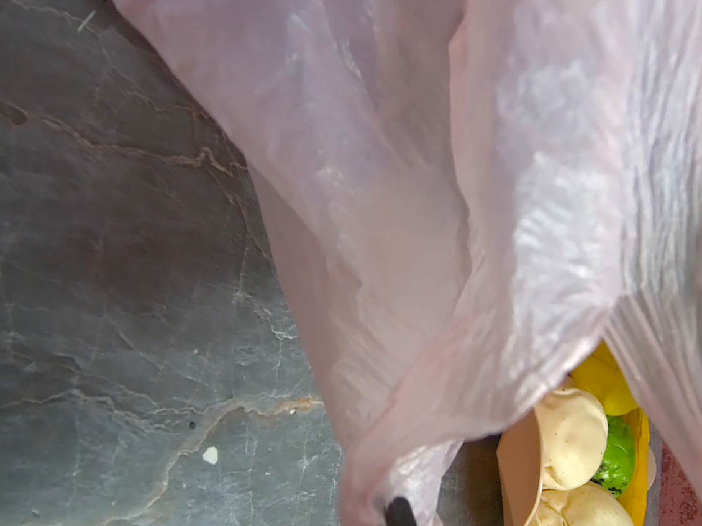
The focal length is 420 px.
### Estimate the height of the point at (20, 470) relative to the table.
0.0 centimetres.

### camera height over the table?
16.5 centimetres.

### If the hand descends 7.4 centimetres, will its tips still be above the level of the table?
Yes.

